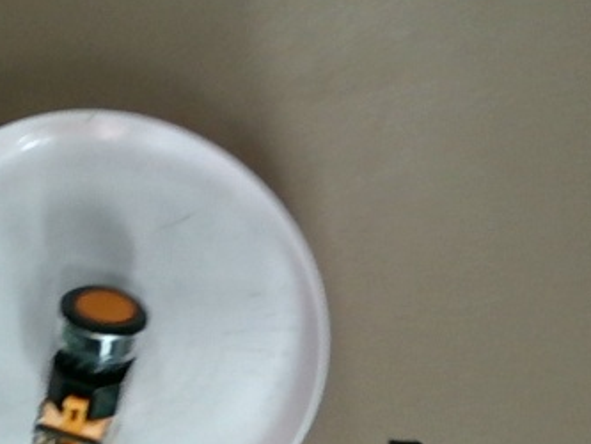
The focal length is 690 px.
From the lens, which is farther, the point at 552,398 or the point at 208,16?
the point at 552,398

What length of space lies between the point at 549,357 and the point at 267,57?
0.573 ft

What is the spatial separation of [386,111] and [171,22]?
93 millimetres

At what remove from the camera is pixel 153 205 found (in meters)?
0.279

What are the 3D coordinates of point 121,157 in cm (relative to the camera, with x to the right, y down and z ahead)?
(-7.0, -2.6, 27.1)

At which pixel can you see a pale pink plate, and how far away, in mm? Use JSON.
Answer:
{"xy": [217, 293], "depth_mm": 289}

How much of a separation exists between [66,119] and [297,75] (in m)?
0.092

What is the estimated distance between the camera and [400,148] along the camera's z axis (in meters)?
0.282

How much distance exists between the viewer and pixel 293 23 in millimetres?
270

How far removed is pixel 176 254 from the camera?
0.933 ft

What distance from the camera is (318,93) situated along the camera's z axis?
0.276 metres

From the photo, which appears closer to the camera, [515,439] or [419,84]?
[419,84]

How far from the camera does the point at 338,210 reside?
286mm

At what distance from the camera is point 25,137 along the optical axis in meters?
0.261

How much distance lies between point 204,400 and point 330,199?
103 mm

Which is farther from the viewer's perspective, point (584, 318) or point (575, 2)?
point (584, 318)

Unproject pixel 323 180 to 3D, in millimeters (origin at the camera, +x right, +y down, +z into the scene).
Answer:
(11, -17, 283)

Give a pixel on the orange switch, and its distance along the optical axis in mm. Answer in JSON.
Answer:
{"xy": [91, 375], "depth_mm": 259}

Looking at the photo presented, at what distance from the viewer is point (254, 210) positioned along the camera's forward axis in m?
0.276
